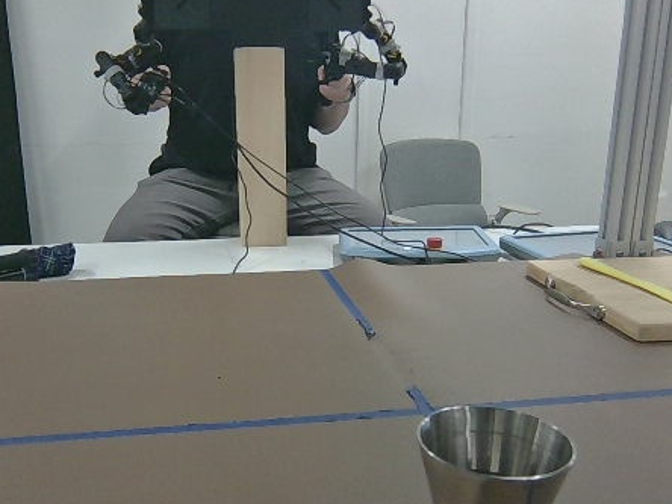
Measure how far the point at column 44, row 115 and the point at column 379, row 96 are from each other. Measure in metres. Reply in plain English.
Looks like 1.24 meters.
Does the point at column 44, row 115 fall at a range of less than 4 meters from the camera? Reply YES or NO.
YES.
What depth would a depth sensor at the camera report for the point at column 303, row 189, in metres? Reply in plain English.
Its depth is about 1.74 meters.
